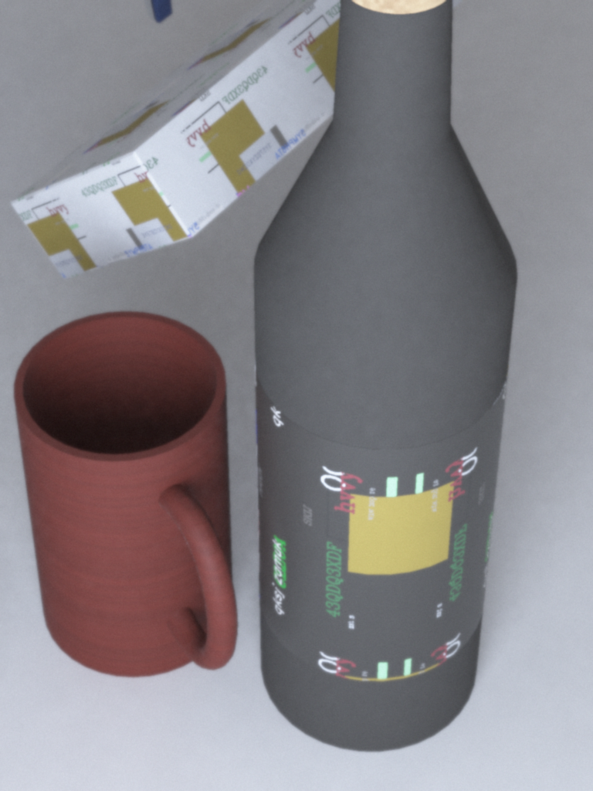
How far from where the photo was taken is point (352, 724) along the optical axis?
27.28 inches

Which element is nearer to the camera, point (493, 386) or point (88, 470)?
point (493, 386)

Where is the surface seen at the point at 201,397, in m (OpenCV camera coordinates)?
(-0.032, 0.001, 0.701)

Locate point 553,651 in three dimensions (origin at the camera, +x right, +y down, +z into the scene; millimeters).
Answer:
(91, 90, 733)

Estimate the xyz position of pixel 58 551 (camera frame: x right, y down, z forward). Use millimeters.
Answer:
(-79, 52, 689)

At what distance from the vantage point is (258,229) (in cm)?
89.2

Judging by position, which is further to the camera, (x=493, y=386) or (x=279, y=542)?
(x=279, y=542)

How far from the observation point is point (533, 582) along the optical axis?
0.76 m

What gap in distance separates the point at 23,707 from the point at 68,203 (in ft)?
0.59

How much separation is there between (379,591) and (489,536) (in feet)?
0.15

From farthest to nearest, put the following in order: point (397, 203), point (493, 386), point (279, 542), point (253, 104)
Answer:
point (253, 104) > point (279, 542) > point (493, 386) > point (397, 203)

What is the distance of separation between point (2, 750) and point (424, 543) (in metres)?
0.17

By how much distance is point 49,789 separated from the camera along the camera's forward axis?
0.69 meters

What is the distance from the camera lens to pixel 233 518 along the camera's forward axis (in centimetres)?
77.7

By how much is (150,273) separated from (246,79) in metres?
0.15

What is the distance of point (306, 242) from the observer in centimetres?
56.9

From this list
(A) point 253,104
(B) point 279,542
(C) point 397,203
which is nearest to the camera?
(C) point 397,203

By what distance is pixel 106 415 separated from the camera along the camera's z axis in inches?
28.48

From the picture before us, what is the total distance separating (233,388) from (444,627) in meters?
0.19

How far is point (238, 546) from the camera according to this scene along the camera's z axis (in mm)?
767

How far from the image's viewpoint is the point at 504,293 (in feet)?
1.92

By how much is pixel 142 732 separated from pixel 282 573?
0.09m
